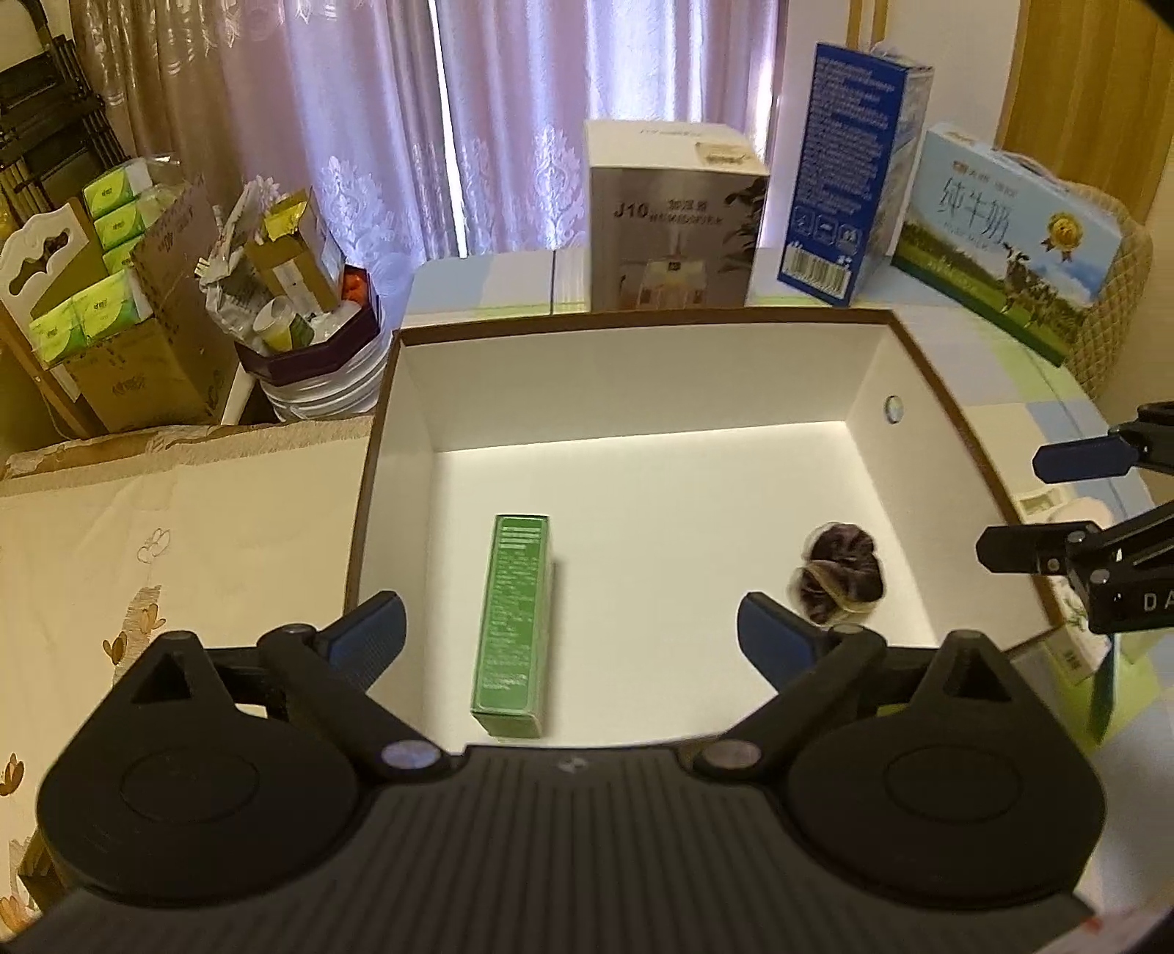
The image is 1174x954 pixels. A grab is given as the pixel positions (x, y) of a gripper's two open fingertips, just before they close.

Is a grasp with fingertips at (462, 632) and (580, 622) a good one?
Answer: Yes

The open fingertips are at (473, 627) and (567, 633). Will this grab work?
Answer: Yes

